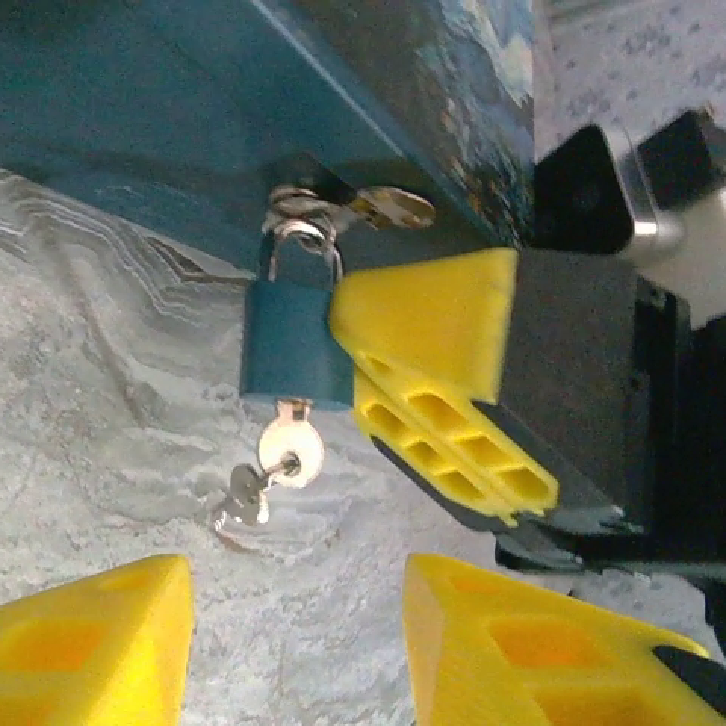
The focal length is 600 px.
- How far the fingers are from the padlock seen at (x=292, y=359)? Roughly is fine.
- about 5 centimeters
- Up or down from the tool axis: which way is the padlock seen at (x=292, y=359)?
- up
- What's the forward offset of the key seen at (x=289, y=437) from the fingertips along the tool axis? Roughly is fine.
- about 4 centimeters
